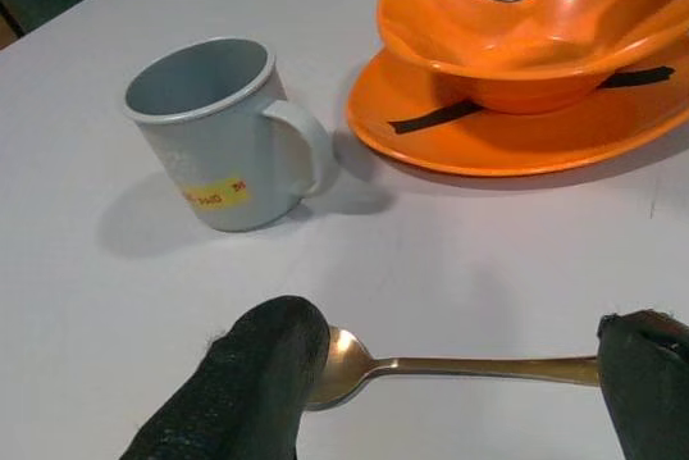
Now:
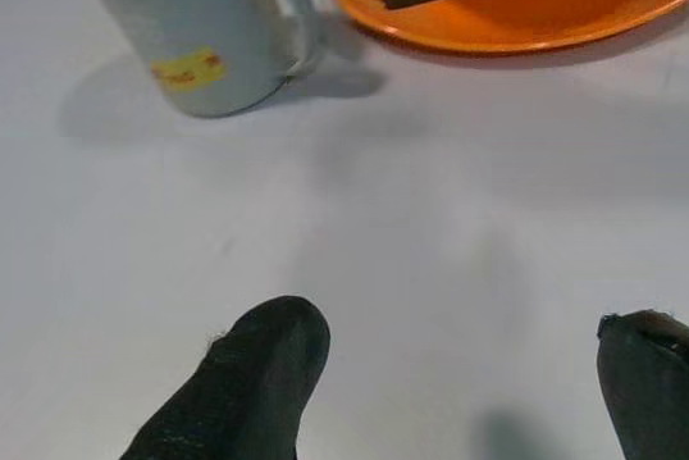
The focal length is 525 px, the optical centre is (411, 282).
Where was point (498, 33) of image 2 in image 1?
[497, 156]
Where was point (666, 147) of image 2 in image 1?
[653, 267]
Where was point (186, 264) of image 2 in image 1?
hidden
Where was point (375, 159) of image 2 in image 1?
[383, 275]
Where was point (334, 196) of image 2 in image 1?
[344, 311]
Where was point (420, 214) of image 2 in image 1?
[423, 330]
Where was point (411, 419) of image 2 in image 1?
out of view
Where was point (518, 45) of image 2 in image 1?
[514, 170]
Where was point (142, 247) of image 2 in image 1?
[165, 357]
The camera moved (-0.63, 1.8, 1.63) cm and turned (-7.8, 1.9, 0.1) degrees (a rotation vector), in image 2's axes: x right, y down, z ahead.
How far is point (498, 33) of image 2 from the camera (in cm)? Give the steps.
Same point in image 1: (497, 156)
Lens distortion: small
Corrected for the turn = (497, 156) rotated by (7.8, -1.9, -0.1) degrees = (482, 78)
Disparity in y = 78 - 33 = 45 px
Pixels from centre = 78 - 282 = -204 px
Depth = (focal length * move down - pixels from centre * move ahead) / disparity = (525 * 1.8 - (-204) * 1.63) / 45 = (945 - (-332.52)) / 45 = 1277.52 / 45 = 28.4 cm
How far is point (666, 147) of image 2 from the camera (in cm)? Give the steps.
Same point in image 1: (653, 267)
Lens distortion: small
Corrected for the turn = (653, 267) rotated by (7.8, -1.9, -0.1) degrees = (635, 195)
Disparity in y = 195 - 147 = 48 px
Pixels from centre = 195 - 282 = -87 px
Depth = (focal length * move down - pixels from centre * move ahead) / disparity = (525 * 1.8 - (-87) * 1.63) / 48 = (945 - (-141.81)) / 48 = 1086.81 / 48 = 22.6 cm
